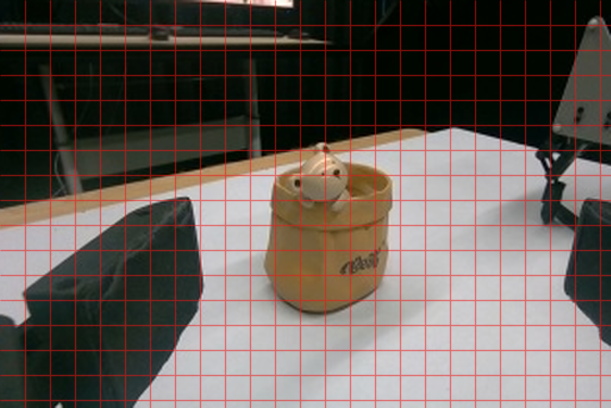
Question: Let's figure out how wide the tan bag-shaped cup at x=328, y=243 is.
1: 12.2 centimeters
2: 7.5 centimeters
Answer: 2

